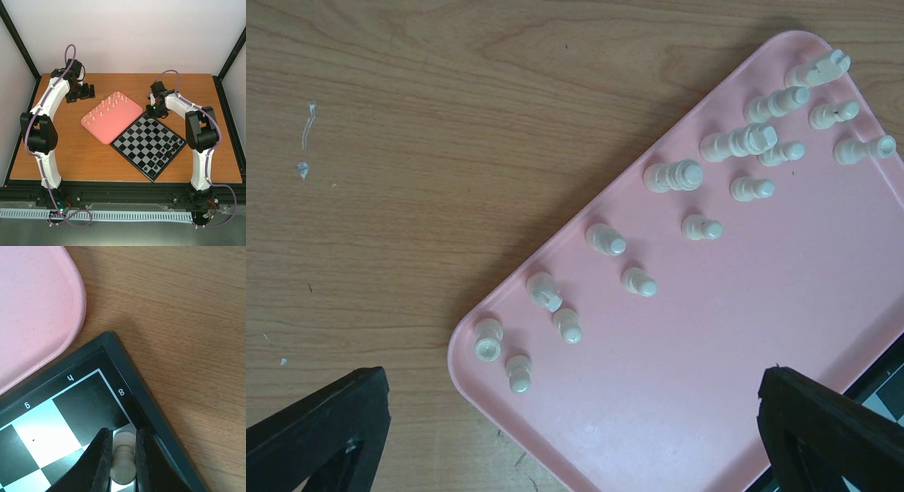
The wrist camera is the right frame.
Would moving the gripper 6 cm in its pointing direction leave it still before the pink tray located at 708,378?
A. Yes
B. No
A

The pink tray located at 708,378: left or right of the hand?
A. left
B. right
B

